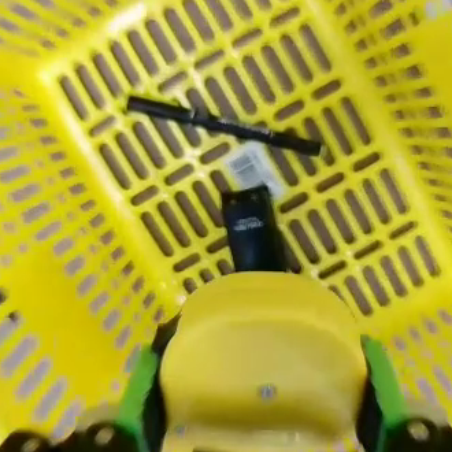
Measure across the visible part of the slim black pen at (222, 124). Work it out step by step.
Physical span ~ 12.5 cm
Edge pixels: (128, 100), (320, 150)
Apparent span = sqrt((320 - 128)**2 + (150 - 100)**2) = 198 px
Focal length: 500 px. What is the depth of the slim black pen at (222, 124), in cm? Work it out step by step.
Depth = focal length * physical span / apparent span = 500 * 12.5 / 198 = 31.6 cm
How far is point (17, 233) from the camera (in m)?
0.222
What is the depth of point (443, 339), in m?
0.301
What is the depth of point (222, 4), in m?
0.298
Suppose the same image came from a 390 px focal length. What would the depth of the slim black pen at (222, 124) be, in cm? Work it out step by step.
Depth = focal length * physical span / apparent span = 390 * 12.5 / 198 = 24.6 cm
